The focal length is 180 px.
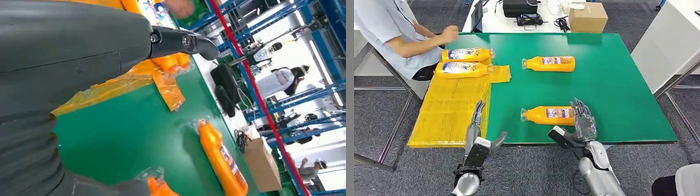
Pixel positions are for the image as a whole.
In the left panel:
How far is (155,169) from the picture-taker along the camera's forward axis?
36.9cm

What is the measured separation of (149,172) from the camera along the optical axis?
34.8cm

